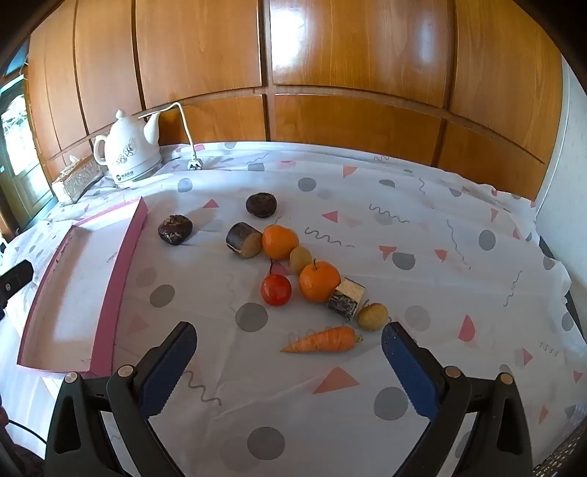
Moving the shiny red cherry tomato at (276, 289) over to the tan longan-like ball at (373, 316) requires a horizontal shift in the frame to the right.
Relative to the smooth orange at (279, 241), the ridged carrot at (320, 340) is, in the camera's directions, 0.035 m to the right, 0.083 m down and 0.065 m back.
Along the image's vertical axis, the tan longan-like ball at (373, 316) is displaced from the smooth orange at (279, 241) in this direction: down.
